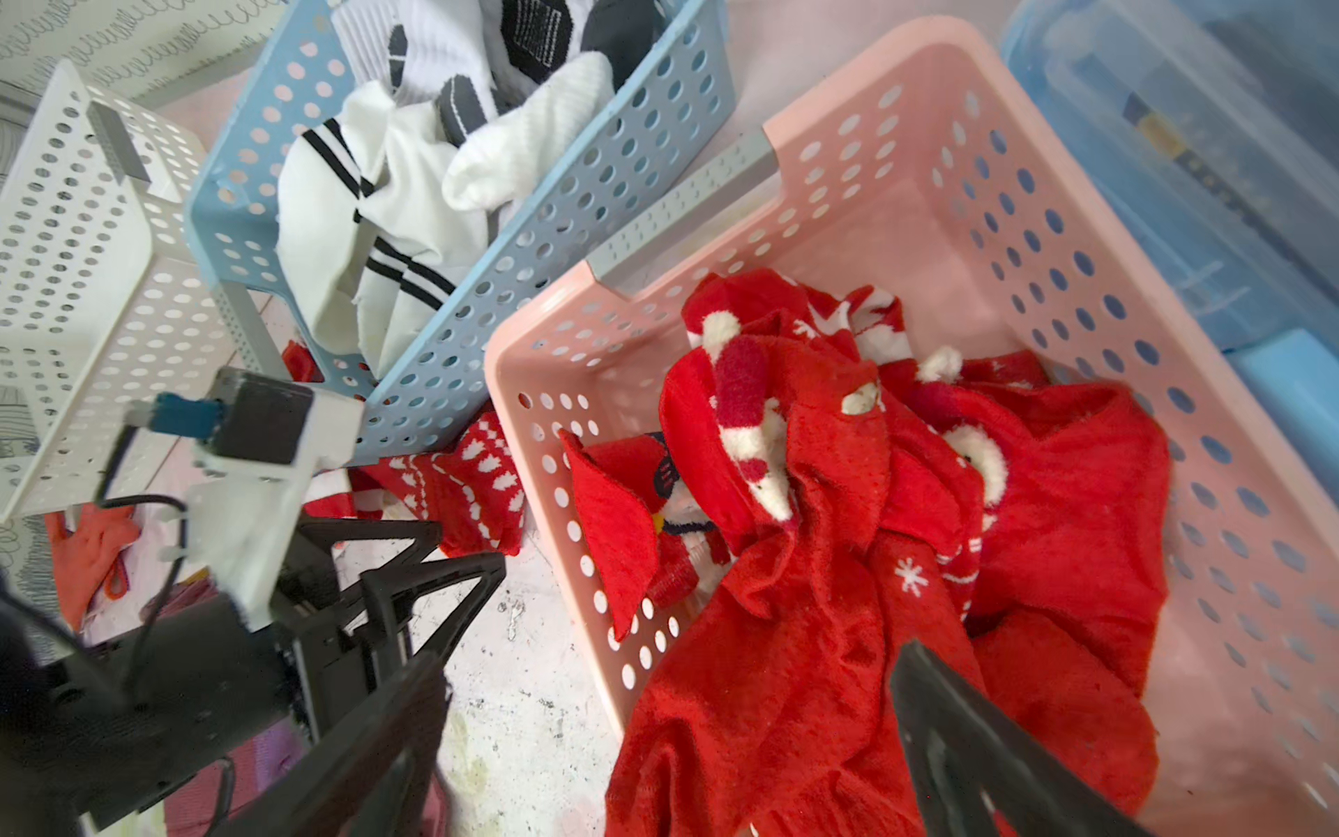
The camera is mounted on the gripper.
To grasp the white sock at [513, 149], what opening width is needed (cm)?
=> About 3.0 cm across.
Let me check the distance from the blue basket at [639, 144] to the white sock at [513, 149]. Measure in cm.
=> Looks like 5.5 cm.
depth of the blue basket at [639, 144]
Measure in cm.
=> 21.2 cm, roughly.
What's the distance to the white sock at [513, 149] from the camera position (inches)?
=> It's about 7.6 in away.
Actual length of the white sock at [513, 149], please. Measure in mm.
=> I'd put the white sock at [513, 149] at 90 mm.
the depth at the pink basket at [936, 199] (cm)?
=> Its depth is about 20.7 cm.
